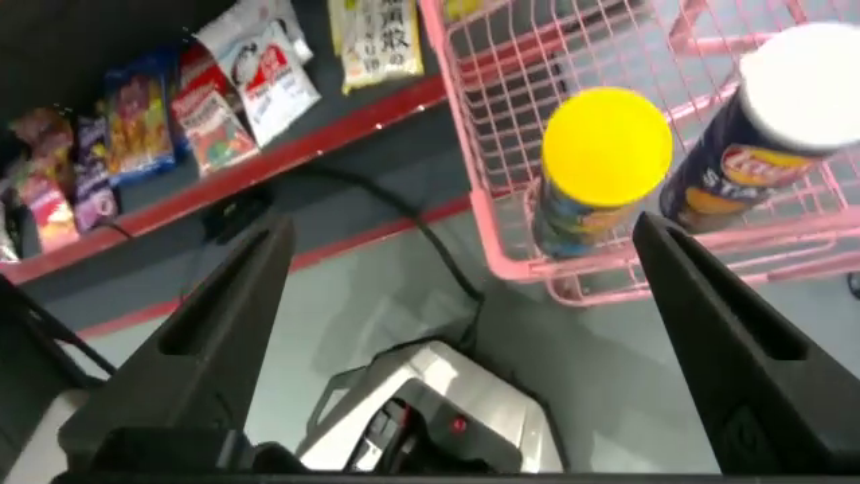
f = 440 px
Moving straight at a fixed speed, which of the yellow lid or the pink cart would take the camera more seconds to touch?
the pink cart
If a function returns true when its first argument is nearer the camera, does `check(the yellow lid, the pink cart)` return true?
yes
